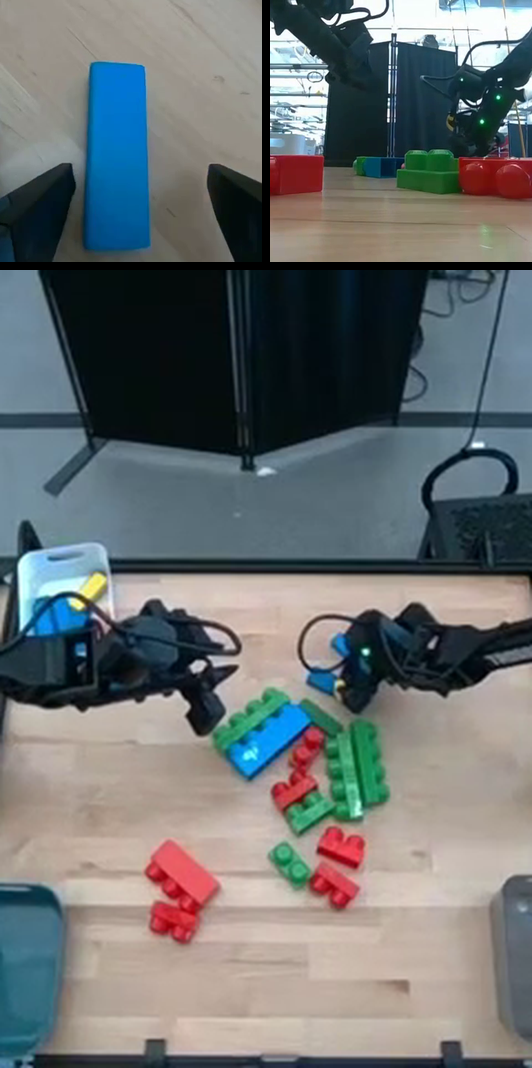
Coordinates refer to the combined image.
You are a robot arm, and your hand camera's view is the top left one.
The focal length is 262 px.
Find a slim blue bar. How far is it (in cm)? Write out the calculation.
Pixel: (115, 153)
Opposite edges: (116, 62), (116, 250)
Apparent size = 250 - 62 = 188 px
Real size: about 7.1 cm
Depth = focal length * real size / apparent size = 262 * 7.1 / 188 = 9.9 cm
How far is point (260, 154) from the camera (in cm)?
12.6
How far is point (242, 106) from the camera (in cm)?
13.1
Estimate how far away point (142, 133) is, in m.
0.102
